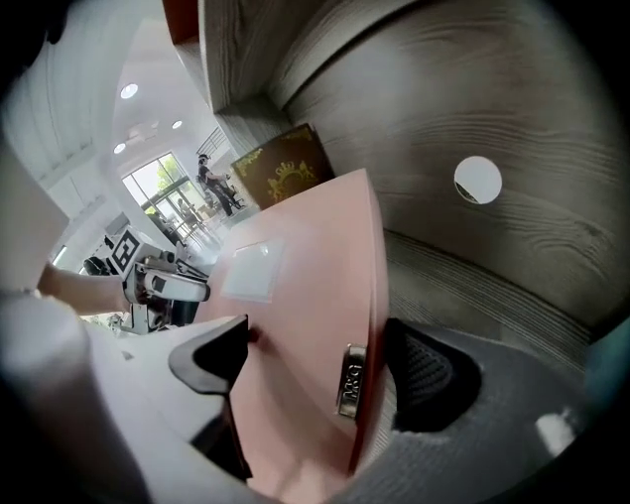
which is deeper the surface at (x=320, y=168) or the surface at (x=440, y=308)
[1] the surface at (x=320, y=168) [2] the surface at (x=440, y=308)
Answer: 1
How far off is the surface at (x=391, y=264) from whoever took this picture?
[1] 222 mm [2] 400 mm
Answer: 1
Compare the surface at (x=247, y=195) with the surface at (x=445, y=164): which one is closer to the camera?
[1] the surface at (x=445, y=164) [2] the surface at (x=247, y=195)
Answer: 1
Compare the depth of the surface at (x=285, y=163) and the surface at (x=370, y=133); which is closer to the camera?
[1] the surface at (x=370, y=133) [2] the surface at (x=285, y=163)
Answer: 1
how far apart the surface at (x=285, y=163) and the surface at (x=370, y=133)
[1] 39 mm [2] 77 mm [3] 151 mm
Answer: 3
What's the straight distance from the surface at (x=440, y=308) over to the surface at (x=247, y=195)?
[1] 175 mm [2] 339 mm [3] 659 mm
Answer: 2
